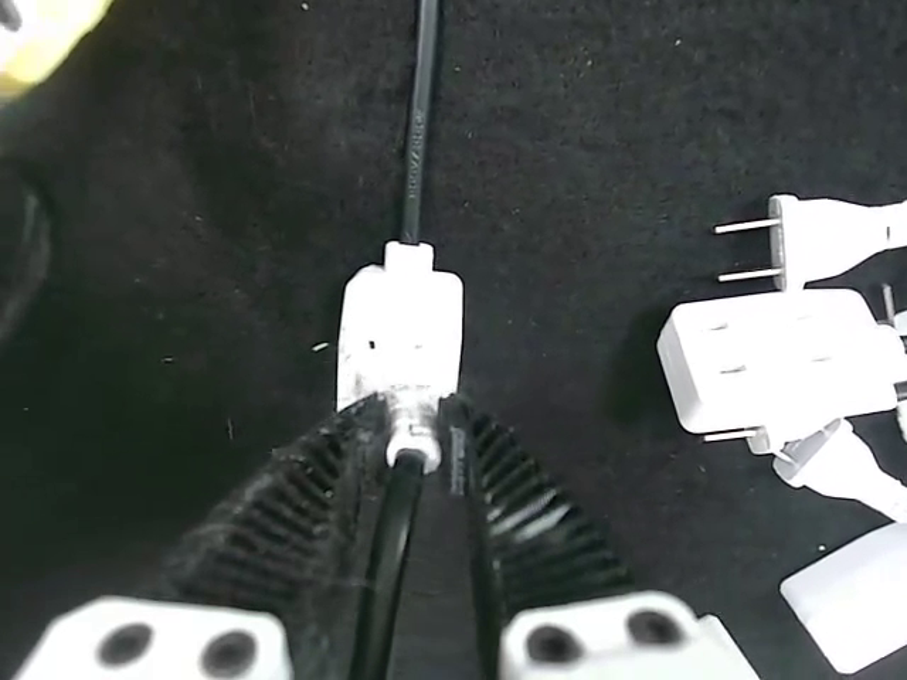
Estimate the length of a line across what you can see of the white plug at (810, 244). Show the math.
True size ≈ 2.0 cm
Edges: (810, 200), (810, 281)
Apparent size = 281 - 200 = 81 px
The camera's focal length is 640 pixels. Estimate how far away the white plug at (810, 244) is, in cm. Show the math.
Distance = focal length × true size / apparent size = 640 × 2.0 / 81 = 15.8 cm
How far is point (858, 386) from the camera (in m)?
0.154
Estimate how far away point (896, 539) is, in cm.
19.8
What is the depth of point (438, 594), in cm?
21.0
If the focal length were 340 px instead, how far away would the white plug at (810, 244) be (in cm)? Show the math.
Distance = focal length × true size / apparent size = 340 × 2.0 / 81 = 8.4 cm
